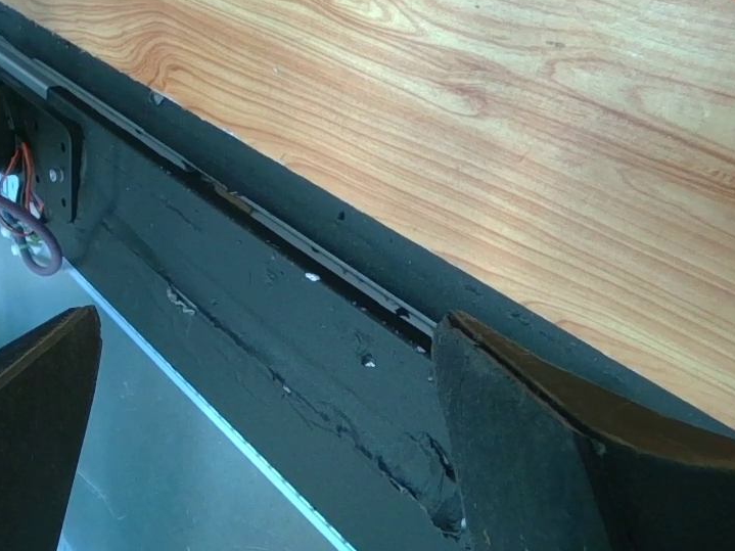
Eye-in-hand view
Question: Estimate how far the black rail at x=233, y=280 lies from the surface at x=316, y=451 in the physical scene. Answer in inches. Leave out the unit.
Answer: 3.6

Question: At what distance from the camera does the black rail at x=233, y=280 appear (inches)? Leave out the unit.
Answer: 12.9

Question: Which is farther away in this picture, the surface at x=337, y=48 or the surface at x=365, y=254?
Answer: surface at x=365, y=254

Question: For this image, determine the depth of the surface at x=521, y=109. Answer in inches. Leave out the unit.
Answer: 8.2

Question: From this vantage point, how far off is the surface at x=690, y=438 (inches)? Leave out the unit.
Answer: 3.3

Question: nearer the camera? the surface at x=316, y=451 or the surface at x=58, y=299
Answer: surface at x=316, y=451

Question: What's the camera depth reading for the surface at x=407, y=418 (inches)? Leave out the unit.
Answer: 10.9

